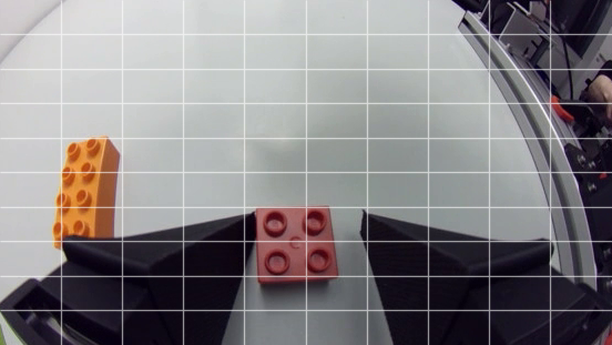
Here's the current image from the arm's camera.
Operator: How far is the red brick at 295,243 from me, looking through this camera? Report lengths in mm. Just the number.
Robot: 98
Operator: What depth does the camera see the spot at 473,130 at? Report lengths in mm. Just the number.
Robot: 178
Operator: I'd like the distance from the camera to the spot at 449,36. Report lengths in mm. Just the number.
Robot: 278
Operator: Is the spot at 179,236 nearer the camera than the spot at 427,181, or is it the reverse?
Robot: spot at 179,236
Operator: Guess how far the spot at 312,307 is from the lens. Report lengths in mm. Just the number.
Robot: 102
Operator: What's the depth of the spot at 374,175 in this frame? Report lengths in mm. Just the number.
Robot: 141
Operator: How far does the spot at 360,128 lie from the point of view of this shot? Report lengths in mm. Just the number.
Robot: 158
